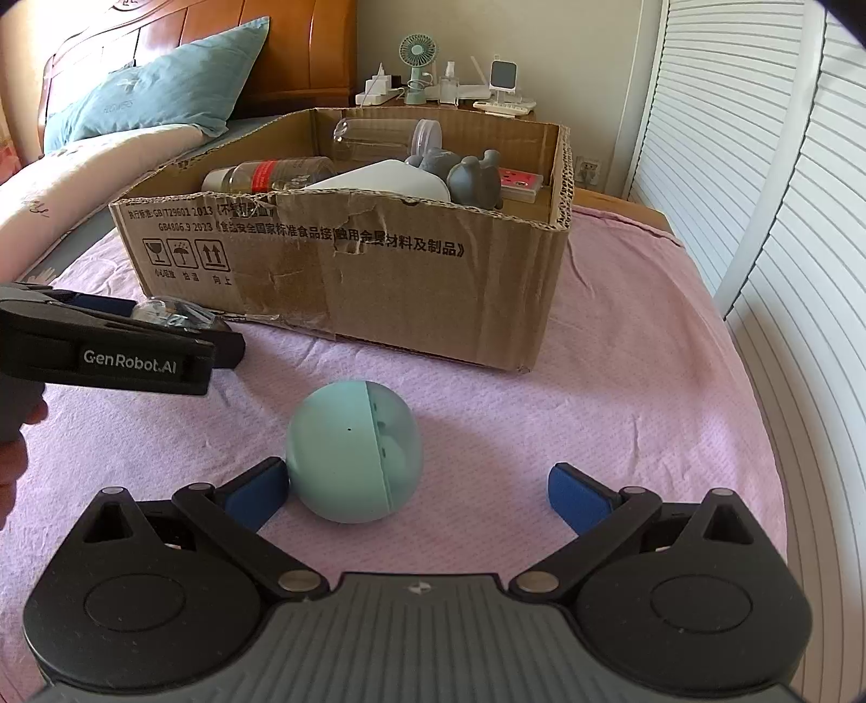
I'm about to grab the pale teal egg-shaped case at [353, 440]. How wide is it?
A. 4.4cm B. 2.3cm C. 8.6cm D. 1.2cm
A. 4.4cm
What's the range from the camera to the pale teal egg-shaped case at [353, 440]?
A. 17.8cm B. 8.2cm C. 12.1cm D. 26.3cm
C. 12.1cm
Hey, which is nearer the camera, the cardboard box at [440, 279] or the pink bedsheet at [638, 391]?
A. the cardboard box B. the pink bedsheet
A. the cardboard box
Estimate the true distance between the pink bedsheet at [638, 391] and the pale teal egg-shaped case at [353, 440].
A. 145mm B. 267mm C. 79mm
A. 145mm
